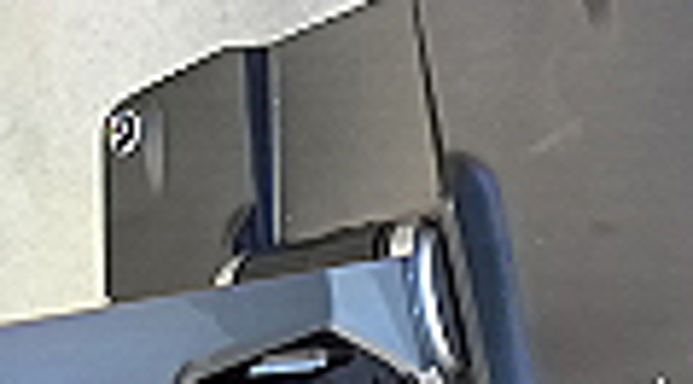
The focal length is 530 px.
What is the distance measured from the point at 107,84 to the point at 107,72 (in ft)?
0.075

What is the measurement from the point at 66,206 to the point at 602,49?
3.274 feet

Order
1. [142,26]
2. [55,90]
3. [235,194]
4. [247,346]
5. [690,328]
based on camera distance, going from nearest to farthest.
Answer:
[247,346] < [690,328] < [235,194] < [142,26] < [55,90]

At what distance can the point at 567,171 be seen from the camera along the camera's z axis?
1.277 feet

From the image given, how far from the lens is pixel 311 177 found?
0.536 meters

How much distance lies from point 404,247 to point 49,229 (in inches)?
38.09

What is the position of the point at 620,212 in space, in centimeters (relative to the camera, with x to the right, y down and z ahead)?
(18.7, 1.4, 37.0)

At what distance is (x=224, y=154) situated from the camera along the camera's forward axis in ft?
1.799

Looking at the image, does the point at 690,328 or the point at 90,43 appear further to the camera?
the point at 90,43

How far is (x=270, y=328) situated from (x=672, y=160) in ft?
0.976

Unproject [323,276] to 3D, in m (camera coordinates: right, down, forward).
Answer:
(-0.012, 0.045, 0.276)

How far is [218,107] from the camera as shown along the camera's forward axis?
56.3 centimetres

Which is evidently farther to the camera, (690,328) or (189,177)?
(189,177)

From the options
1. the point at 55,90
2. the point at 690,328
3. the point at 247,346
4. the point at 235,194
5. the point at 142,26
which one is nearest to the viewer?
the point at 247,346

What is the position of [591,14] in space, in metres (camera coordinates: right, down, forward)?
(0.180, -0.131, 0.404)

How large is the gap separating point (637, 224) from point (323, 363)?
9.12 inches

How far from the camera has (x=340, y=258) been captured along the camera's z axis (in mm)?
361

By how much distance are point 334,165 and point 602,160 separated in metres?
0.240

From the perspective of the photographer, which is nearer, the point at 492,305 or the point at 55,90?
the point at 492,305

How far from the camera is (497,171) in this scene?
40.7 centimetres

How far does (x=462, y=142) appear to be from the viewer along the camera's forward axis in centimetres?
42.3

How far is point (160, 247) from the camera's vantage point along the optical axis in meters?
0.569

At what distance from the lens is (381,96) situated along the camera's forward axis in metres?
0.518
